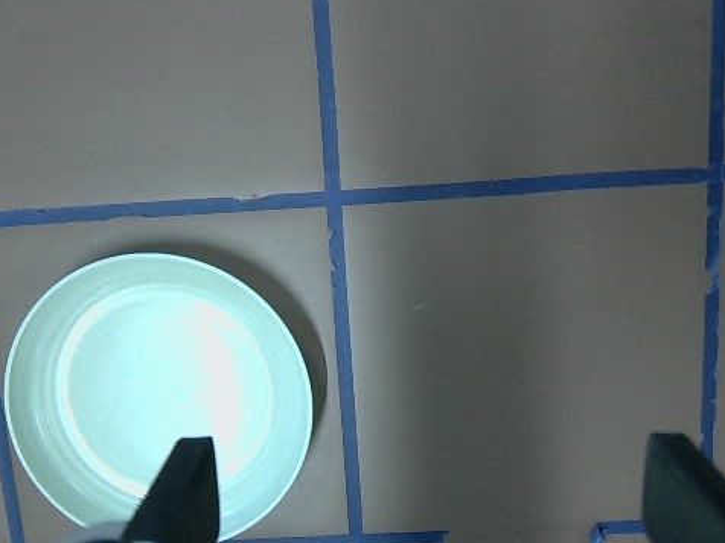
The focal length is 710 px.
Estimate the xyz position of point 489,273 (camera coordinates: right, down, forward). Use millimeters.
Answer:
(81, 1, 452)

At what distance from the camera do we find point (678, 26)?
42.8 cm

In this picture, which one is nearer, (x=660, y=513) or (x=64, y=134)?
(x=660, y=513)

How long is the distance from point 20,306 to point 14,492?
5.14 inches

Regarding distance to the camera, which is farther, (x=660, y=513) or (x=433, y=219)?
(x=433, y=219)

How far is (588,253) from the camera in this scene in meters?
0.45

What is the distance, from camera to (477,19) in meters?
0.43

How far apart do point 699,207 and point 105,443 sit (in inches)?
16.21

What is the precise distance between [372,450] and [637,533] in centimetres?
18.7

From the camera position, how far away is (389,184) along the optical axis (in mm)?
448

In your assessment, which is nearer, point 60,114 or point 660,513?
point 660,513

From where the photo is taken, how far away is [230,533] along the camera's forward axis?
1.515ft

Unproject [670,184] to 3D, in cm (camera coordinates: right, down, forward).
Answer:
(19.2, -5.4, 44.0)

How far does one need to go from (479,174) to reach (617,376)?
0.16 meters

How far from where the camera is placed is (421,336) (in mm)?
459

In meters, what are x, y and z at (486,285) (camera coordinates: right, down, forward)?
(0.079, 0.009, 0.453)

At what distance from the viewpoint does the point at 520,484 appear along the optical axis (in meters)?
0.47

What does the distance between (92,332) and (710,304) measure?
39.7cm

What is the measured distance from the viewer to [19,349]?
45.0cm

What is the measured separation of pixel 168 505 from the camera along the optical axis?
0.12 meters

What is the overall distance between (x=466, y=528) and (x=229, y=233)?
25.3cm
